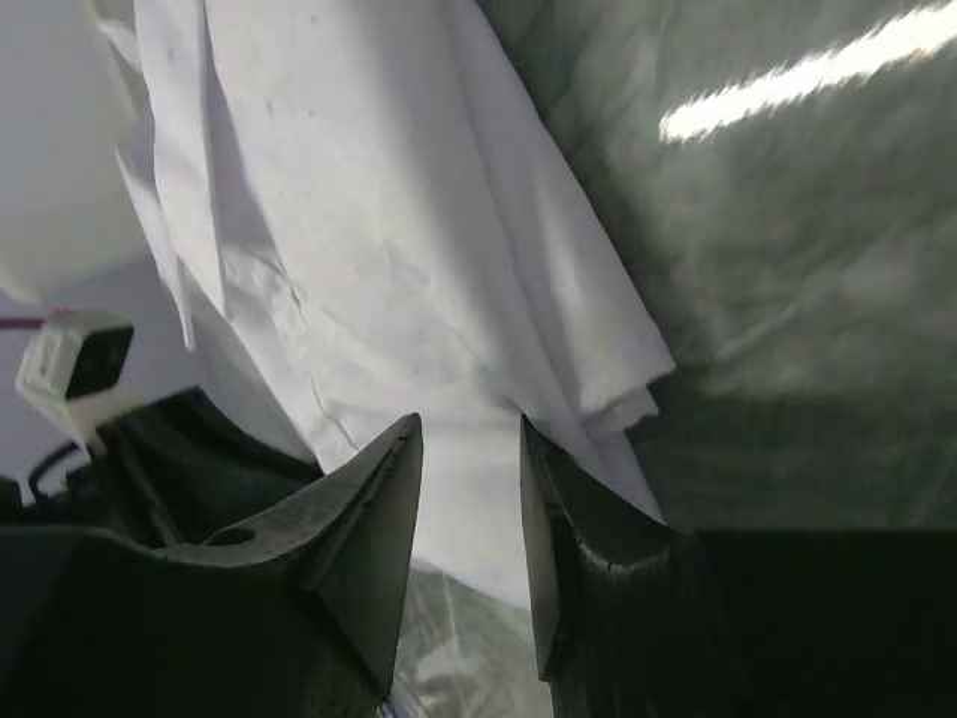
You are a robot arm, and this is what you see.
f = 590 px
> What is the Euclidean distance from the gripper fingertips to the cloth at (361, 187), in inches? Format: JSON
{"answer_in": 2.6}
